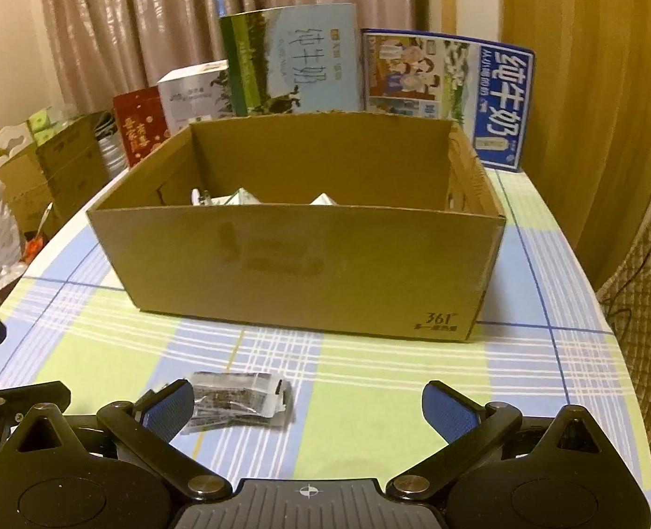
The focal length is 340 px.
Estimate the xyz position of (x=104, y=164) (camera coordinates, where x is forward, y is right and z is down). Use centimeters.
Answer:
(126.6, -95.3, -46.4)

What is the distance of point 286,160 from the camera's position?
43.0cm

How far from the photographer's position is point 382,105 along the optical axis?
54.3 centimetres

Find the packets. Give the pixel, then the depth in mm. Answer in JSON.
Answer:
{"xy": [239, 399], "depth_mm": 233}

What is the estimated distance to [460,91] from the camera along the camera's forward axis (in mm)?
491

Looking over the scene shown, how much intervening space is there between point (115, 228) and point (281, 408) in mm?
204

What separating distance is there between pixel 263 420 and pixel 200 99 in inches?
20.34

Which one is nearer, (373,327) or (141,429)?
(141,429)

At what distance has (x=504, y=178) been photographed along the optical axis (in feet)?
1.742

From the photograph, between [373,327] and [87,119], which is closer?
[373,327]

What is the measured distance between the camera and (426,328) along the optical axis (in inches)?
11.17

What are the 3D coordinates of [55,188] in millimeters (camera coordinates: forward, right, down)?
(941, -937, -297)

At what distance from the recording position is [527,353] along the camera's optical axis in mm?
275

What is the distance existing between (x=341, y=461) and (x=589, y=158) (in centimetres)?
78.3

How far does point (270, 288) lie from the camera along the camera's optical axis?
0.920ft

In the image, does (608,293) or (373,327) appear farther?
(608,293)

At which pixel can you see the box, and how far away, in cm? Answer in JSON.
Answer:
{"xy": [300, 266], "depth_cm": 25.8}

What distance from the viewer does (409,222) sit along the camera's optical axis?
0.219 meters

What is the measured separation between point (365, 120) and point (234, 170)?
186 mm
